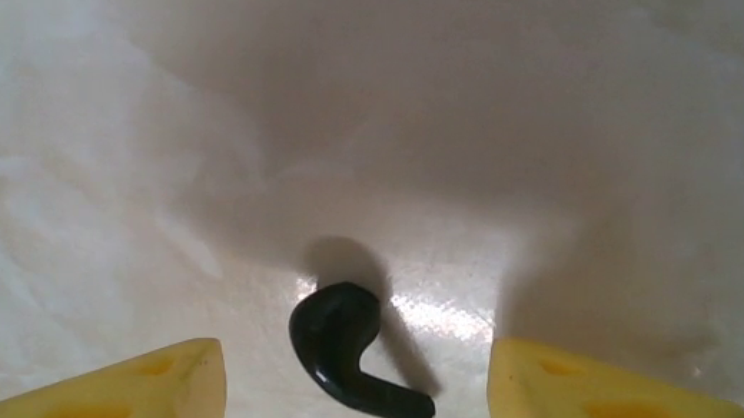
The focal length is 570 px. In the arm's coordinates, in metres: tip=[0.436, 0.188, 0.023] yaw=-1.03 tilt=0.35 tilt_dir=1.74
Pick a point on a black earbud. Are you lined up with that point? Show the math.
Black earbud: pixel (349, 355)
Going straight down, the gripper lands at: (362, 356)
Offset right in the image ≈ -0.002 m
Offset up in the image ≈ -0.001 m
Image right, in the arm's axes = (cos(yaw), sin(yaw)) = (cos(-1.03), sin(-1.03)) = (0.515, -0.857)
Image up, in the arm's axes = (-sin(yaw), cos(yaw)) = (0.857, 0.515)
Move = offset right × image right + offset up × image up = -0.002 × (0.515, -0.857) + (-0.001) × (0.857, 0.515) = (-0.002, 0.001) m
New position = tip + move = (0.436, 0.188) + (-0.002, 0.001) = (0.434, 0.189) m
Distance to move = √((-0.002)² + 0.001²) = 0.002 m
Lined up (within 0.02 m)? 0.002 < 0.02, so yes
